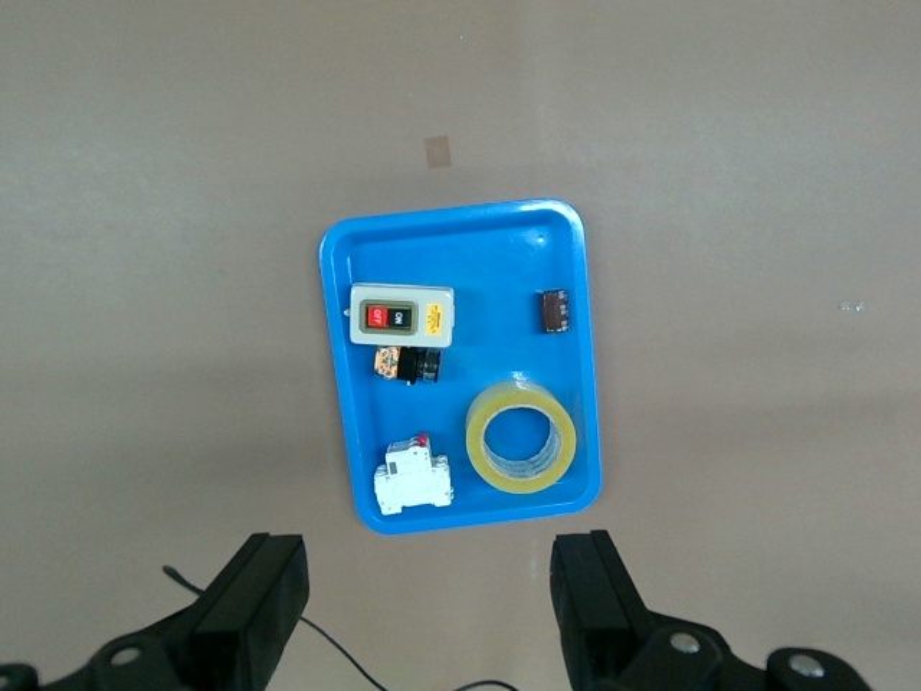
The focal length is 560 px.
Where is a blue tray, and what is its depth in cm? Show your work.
Pixel: (504, 252)
Opposite edges: (447, 209), (482, 523)
Span in the image = sqrt((482 - 447)^2 + (523 - 209)^2) = 316 px
Real span: about 33.0 cm
Depth = focal length * real span / span in the image = 560 * 33.0 / 316 = 58.5 cm
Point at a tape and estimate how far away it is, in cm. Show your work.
Pixel: (528, 475)
Opposite edges: (521, 382), (521, 493)
Span in the image = 493 - 382 = 111 px
Real span: about 11.6 cm
Depth = focal length * real span / span in the image = 560 * 11.6 / 111 = 58.5 cm
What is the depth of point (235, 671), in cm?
14.7
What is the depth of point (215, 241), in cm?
57.1
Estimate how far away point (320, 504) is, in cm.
62.2
